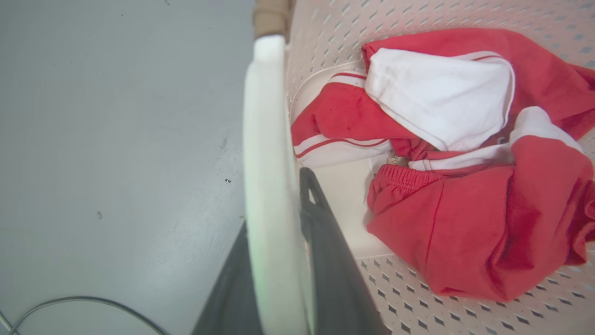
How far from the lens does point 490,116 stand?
0.20 m

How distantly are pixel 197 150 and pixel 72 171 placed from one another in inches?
9.03

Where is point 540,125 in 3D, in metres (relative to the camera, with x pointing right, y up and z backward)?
(0.200, 0.028, -0.176)

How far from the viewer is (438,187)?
0.19 meters

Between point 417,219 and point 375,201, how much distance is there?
0.04 metres

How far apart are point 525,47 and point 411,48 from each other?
4.16 inches

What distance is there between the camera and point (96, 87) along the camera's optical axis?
391mm

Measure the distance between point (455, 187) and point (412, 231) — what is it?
0.05m

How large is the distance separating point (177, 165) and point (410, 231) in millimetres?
350

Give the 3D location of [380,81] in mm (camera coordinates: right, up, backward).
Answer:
(74, 69, -200)

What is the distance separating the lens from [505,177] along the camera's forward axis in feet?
0.56

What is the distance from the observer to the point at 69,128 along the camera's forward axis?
385mm

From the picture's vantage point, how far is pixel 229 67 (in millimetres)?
409

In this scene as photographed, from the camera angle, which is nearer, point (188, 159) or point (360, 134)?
point (360, 134)

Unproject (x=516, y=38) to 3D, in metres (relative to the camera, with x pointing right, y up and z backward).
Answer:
(0.205, 0.114, -0.200)

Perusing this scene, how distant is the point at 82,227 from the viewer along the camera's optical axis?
371 mm

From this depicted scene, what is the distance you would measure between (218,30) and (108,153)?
29.1 cm

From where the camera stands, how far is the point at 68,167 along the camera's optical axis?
37.7 cm

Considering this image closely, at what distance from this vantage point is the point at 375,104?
0.688 ft

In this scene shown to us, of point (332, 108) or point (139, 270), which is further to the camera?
point (139, 270)

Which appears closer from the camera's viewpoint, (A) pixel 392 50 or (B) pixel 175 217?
(A) pixel 392 50
